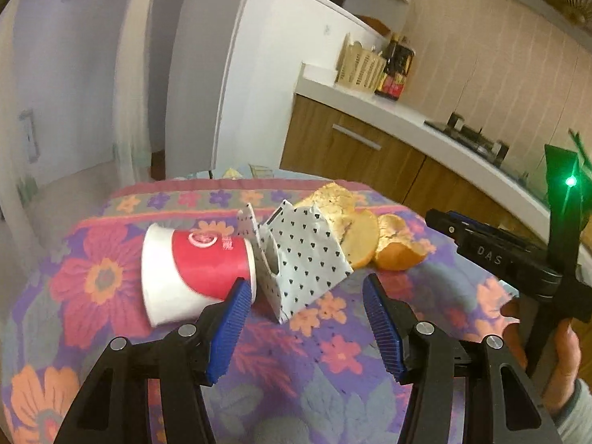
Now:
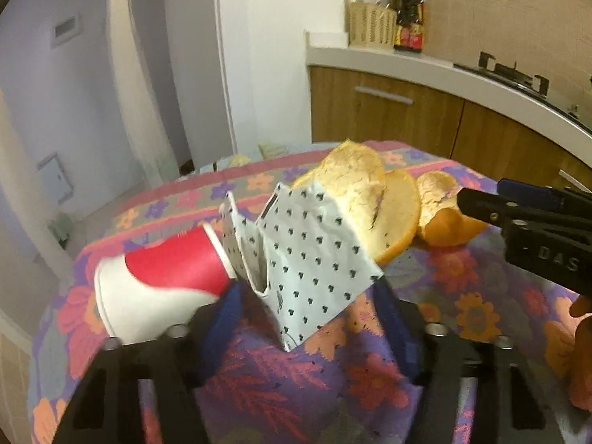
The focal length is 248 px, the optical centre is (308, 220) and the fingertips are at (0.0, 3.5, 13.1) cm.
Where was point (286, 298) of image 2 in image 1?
[283, 283]
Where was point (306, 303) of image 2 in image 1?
[298, 288]
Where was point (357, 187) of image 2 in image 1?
[332, 217]
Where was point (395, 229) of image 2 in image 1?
[356, 252]
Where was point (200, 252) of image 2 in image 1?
[232, 247]
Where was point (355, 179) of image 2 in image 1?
[331, 210]
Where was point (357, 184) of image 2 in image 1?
[332, 214]
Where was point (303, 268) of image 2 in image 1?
[298, 263]
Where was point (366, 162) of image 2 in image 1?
[342, 200]
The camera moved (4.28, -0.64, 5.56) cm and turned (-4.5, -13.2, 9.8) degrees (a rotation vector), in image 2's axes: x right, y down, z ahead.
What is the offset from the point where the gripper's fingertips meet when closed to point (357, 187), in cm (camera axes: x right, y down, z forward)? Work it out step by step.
In image 1: (332, 217)
Lens distortion: small
With the camera's turn undone = (332, 217) rotated by (4.5, 13.2, -9.8) degrees = (389, 187)
Shift in x = 389 - 357 = 32 px
Pixels from centre = 389 - 308 = 81 px
Depth = (focal length * move right - pixels from centre * move ahead) / shift = (248 * 4.28 - 81 * 5.56) / 32 = (1061.44 - 450.36) / 32 = 611.08 / 32 = 19.1 cm
Right of the camera = (x - centre x) * depth / focal length = (357 - 308) * 19.1 / 248 = 3.8 cm
Down from the camera = (y - centre y) * depth / focal length = (187 - 220) * 19.1 / 248 = -2.5 cm
Offset = (right, down, depth) - fingertips = (3.8, -2.5, 19.1) - (0.0, 3.5, 13.1) = (3.8, -6.0, 6.0) cm
If I closed now, would that point be between the fingertips? no
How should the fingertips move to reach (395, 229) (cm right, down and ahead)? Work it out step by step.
In image 1: (356, 252)
Lens distortion: too large to triangulate
Estimated depth: about 14.3 cm
Right of the camera: about 5.3 cm
Down from the camera: about 0.6 cm
Offset = (right, down, depth) - fingertips = (5.3, 0.6, 14.3) - (0.0, 3.5, 13.1) = (5.3, -2.9, 1.2) cm
If I closed now, would that point be between the fingertips? no
